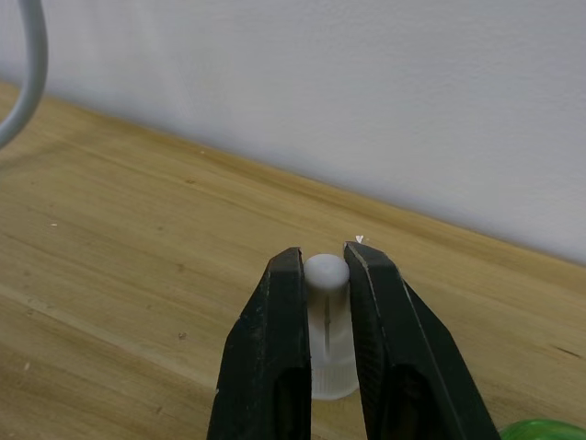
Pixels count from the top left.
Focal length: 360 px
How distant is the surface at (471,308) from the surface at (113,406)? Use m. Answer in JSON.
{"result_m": 0.142}
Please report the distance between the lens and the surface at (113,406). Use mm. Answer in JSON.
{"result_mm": 117}
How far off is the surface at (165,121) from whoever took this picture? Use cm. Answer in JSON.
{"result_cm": 20.1}
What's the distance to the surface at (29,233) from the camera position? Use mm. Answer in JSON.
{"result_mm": 157}
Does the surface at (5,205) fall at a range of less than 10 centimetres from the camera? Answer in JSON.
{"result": false}
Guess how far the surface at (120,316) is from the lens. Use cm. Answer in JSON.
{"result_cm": 13.7}
